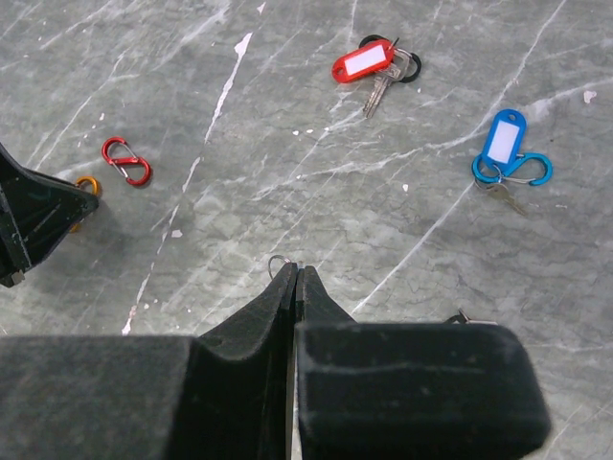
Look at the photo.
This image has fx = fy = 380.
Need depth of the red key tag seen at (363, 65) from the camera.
Close to 28.0 centimetres.

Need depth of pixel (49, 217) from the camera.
Close to 24.8 centimetres.

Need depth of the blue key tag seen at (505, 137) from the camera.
Close to 25.6 centimetres.

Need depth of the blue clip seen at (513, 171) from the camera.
Close to 26.0 centimetres.

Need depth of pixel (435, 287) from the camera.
Close to 25.7 centimetres.

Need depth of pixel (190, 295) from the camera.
Close to 28.5 centimetres.

